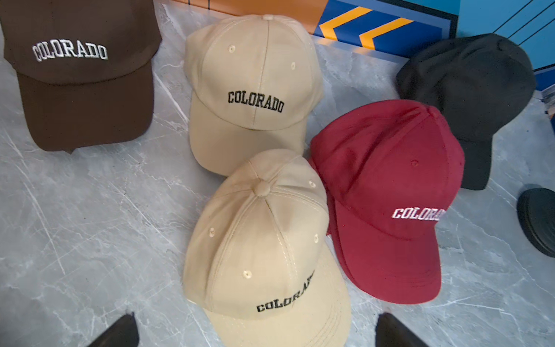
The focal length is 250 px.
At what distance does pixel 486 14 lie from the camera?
1.567 ft

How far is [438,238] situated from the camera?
1.346 ft

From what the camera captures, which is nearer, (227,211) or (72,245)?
(227,211)

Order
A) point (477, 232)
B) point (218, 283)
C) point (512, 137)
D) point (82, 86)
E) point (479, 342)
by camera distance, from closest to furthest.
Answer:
point (218, 283) → point (82, 86) → point (479, 342) → point (477, 232) → point (512, 137)

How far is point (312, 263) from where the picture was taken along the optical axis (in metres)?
0.262

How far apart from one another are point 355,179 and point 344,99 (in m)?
0.184

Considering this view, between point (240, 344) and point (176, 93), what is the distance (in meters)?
0.332

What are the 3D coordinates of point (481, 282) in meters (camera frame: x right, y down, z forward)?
(0.318, 0.161, 0.405)

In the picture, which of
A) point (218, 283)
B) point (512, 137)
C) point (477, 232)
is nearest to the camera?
point (218, 283)

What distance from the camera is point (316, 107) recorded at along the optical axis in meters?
0.431

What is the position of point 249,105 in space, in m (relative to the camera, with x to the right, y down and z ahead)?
(-0.039, -0.084, 0.333)

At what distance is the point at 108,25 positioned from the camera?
288mm

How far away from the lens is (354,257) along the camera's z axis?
1.095 feet

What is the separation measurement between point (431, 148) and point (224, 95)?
0.860ft

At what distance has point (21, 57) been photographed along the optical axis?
11.10 inches

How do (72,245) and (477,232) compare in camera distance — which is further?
(477,232)

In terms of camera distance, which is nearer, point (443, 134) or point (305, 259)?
point (305, 259)

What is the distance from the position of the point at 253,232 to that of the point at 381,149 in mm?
185

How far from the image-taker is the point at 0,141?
0.927ft

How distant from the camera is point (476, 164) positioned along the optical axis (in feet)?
1.492

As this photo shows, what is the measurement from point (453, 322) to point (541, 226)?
0.238 m

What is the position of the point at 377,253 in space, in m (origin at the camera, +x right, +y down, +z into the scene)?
(0.130, 0.100, 0.330)

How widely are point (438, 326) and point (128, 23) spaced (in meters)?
0.569
